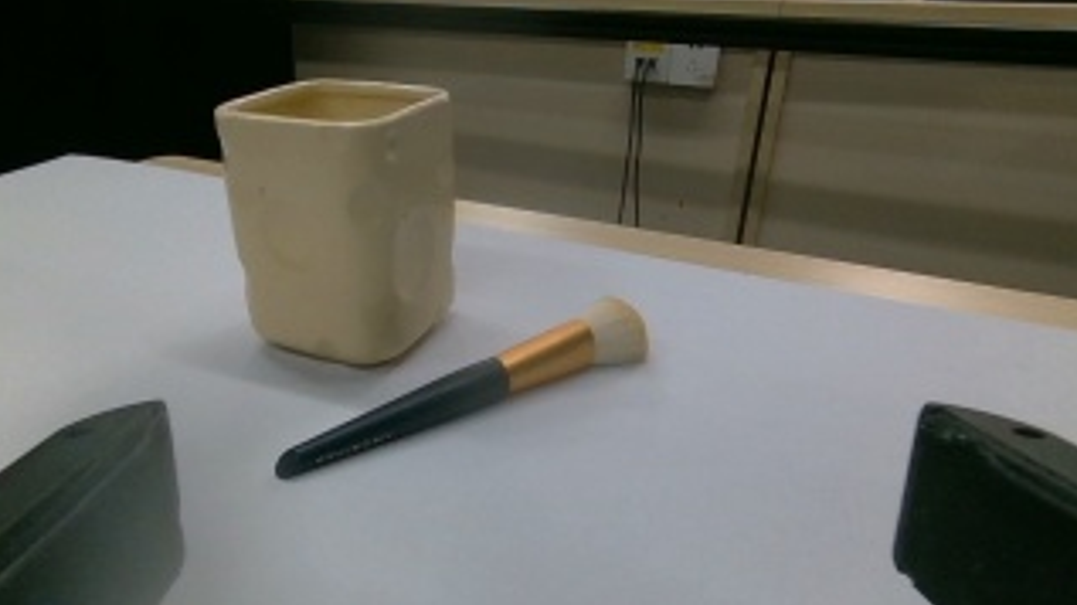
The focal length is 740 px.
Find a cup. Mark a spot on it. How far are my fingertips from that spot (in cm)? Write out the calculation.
Where the fingertips would meet: pixel (529, 419), depth ≈ 11.2 cm
Cup: pixel (334, 144), depth ≈ 27.5 cm
Forward = object depth - fingertip depth = 27.5 - 11.2 = 16.3 cm
Right of the fingertips ≈ -6.0 cm
Down from the fingertips ≈ -9.3 cm
Straight-line distance = √(forward² + right² + down²) = √(16.3² + (-6.0)² + (-9.3)²) = 19.7 cm
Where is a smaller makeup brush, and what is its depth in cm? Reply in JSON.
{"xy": [599, 338], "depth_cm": 32.4}
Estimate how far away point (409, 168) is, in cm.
30.1
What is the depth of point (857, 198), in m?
1.385
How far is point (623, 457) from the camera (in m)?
0.276
